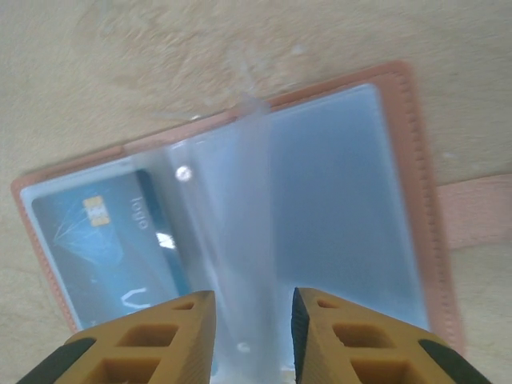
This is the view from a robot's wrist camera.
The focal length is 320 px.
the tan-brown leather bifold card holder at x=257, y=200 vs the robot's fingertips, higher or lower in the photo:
Higher.
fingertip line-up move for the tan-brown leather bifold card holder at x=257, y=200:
Right by 0 millimeters; up by 18 millimeters.
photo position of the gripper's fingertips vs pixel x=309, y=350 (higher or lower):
Higher.
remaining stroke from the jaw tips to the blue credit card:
38 millimeters.
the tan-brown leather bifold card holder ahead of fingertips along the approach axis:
31 millimeters.
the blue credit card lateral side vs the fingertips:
Left.
